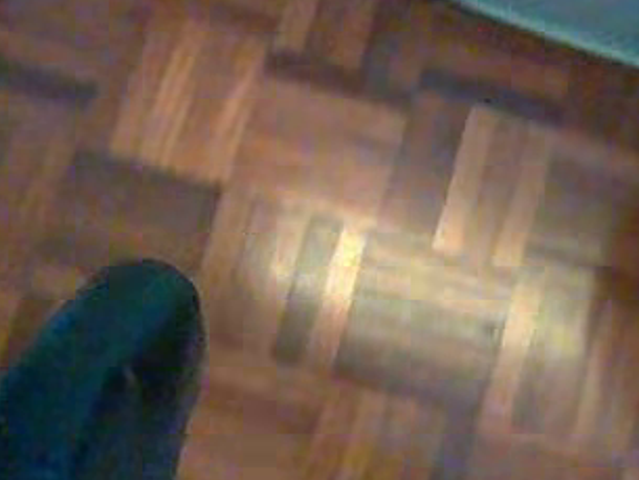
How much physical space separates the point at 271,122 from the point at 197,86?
0.211ft

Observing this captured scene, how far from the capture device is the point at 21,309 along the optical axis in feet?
2.160

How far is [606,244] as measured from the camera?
0.662m

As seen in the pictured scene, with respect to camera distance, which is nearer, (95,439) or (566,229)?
(95,439)

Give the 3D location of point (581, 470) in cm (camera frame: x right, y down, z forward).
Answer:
(20.0, 17.7, 63.0)

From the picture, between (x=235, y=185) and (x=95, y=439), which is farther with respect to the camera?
(x=235, y=185)

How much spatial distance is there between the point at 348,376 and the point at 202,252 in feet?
0.479

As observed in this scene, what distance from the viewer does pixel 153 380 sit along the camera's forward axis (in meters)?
0.085

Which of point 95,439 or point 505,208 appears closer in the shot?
point 95,439

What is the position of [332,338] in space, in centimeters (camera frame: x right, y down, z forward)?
(1.1, 7.6, 65.1)

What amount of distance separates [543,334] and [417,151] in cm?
17.5

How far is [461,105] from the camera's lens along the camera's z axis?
68.2 centimetres

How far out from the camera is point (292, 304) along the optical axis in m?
0.656

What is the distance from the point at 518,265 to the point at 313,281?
0.528 ft

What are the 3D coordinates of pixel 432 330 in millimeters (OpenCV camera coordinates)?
(88, 71, 652)

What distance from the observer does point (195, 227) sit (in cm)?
66.7

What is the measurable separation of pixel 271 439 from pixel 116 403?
0.577m

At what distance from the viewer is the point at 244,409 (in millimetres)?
642

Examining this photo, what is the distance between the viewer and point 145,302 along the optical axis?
90 millimetres

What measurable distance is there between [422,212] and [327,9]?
183 millimetres

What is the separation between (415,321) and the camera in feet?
2.143
